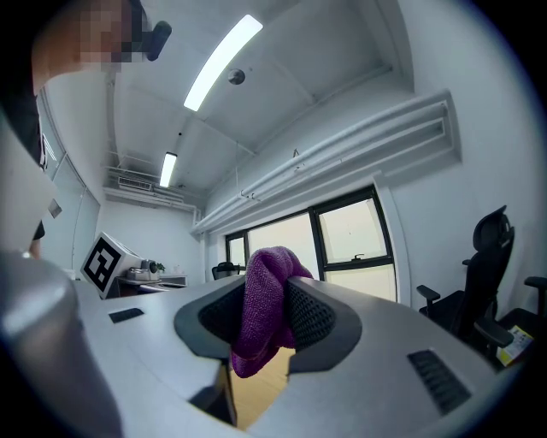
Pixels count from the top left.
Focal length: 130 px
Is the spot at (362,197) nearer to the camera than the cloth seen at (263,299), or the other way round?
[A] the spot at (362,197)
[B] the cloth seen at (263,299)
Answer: [B]
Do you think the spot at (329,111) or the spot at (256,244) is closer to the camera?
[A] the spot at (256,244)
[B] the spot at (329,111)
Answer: [B]
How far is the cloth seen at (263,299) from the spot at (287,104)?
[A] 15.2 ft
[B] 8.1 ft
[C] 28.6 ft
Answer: [B]
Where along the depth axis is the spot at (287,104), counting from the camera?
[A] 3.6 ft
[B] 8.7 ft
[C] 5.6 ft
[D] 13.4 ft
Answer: [C]
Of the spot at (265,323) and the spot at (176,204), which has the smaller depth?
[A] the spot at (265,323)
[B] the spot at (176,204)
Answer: [A]
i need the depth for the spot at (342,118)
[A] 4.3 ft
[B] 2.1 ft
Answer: [A]
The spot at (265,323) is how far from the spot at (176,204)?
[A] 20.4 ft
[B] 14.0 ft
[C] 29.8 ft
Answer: [B]
